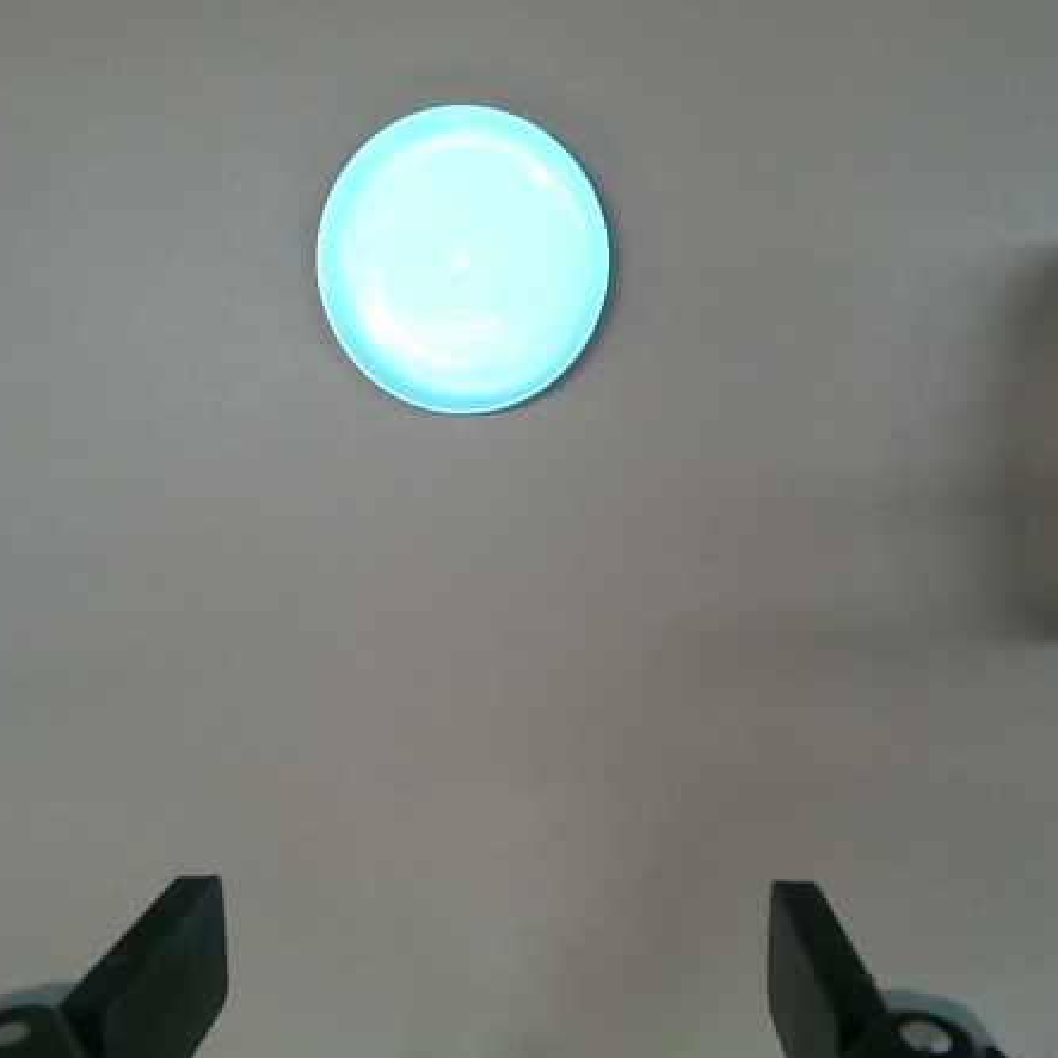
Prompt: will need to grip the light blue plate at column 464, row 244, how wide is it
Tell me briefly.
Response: The estimated width of the light blue plate at column 464, row 244 is 18.4 cm.

